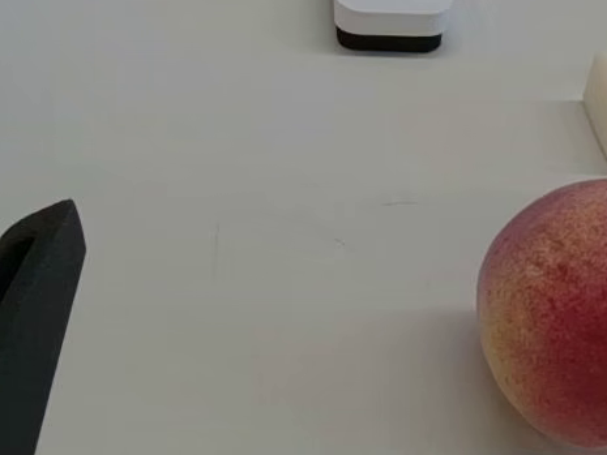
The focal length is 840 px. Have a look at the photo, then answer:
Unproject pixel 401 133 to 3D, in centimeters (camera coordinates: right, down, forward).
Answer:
(4.4, -4.1, 37.3)

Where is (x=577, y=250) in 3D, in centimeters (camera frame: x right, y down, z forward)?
(7.0, 0.6, 21.2)

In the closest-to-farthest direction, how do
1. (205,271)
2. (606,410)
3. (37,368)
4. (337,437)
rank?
(37,368) < (606,410) < (337,437) < (205,271)

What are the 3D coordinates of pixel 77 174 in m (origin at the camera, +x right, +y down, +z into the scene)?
(-0.090, -0.021, 0.345)

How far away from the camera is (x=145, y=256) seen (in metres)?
0.306

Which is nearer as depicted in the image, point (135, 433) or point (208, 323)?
point (135, 433)

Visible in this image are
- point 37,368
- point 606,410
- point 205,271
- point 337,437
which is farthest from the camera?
point 205,271

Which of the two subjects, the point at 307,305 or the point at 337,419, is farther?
the point at 307,305

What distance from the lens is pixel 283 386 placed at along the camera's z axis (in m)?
0.259

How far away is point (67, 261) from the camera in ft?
0.378

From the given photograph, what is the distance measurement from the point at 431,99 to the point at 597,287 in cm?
20.6

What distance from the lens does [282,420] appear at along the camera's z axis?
0.249 meters

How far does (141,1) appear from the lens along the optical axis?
1.557ft

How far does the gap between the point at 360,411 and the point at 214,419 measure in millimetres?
44

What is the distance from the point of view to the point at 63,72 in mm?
409

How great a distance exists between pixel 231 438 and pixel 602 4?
1.212 ft

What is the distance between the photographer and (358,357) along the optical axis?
26.9 centimetres

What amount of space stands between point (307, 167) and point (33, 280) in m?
0.255

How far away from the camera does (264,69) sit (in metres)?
0.416

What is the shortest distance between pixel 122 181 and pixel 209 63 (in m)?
0.104

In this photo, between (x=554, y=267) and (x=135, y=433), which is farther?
(x=135, y=433)

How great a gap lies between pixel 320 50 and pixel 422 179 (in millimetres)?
120

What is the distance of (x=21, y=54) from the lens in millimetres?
424
